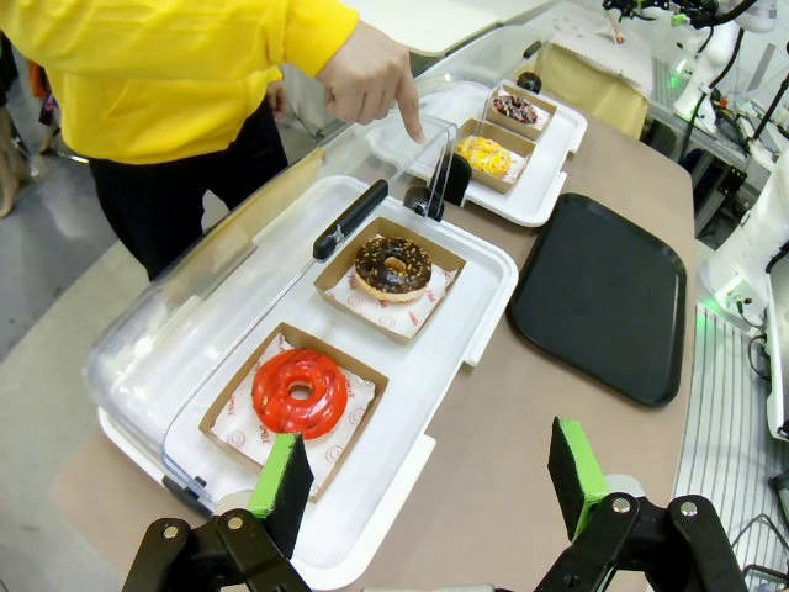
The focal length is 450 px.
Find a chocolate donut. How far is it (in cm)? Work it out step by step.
Location: (392, 270)
Opposite edges: (355, 269), (430, 269)
Apparent span = 430 − 355 = 75 px
True span ≈ 8.9 cm
Distance = focal length × true span ÷ apparent span = 450 × 8.9 ÷ 75 = 53.4 cm
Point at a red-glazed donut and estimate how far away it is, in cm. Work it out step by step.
Location: (313, 416)
Opposite edges: (253, 381), (345, 403)
Apparent span = √((345 − 253)² + (403 − 381)²) = 95 px
True span ≈ 9.1 cm
Distance = focal length × true span ÷ apparent span = 450 × 9.1 ÷ 95 = 43.1 cm
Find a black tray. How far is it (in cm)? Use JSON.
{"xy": [598, 299], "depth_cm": 59.0}
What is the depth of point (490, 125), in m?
0.754
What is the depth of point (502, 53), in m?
0.631
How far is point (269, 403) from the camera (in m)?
0.394
